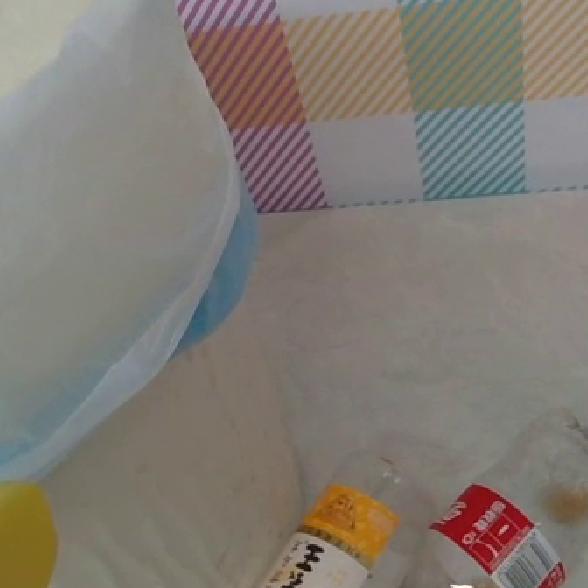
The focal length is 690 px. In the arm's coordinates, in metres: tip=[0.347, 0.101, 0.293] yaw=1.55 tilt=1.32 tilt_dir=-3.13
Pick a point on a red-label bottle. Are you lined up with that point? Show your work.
Red-label bottle: at (503, 546)
Spot straight below the gripper: below the picture
Gap right in the picture ≈ 0.022 m
Gap up in the picture ≈ 0.098 m
Picture right, in the arm's axes = (cos(yaw), sin(yaw)) = (cos(1.55), sin(1.55)) = (0.021, 1.000)
Picture up, in the arm's axes = (-sin(yaw), cos(yaw)) = (-1.000, 0.021)
Move = gap right × picture right + gap up × picture up = 0.022 × (0.021, 1.000) + 0.098 × (-1.000, 0.021) = (-0.098, 0.024) m
Target = tip + move = (0.347, 0.101) + (-0.098, 0.024) = (0.249, 0.125) m
Length of the move = √((-0.098)² + 0.024²) = 0.101 m
Lined up (within 0.02 m)? 0.101 ≥ 0.02, so no
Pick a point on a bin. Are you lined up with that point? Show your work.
Bin: at (2, 181)
Spot straight below the gripper: below the picture
Gap right in the picture ≈ -0.083 m
Gap up in the picture ≈ 0.076 m
Picture right, in the arm's axes = (cos(yaw), sin(yaw)) = (cos(1.55), sin(1.55)) = (0.021, 1.000)
Picture up, in the arm's axes = (-sin(yaw), cos(yaw)) = (-1.000, 0.021)
Move = gap right × picture right + gap up × picture up = -0.083 × (0.021, 1.000) + 0.076 × (-1.000, 0.021) = (-0.078, -0.081) m
Target = tip + move = (0.347, 0.101) + (-0.078, -0.081) = (0.269, 0.020) m
Length of the move = √((-0.078)² + (-0.081)²) = 0.112 m
Lined up (within 0.02 m)? 0.112 ≥ 0.02, so no
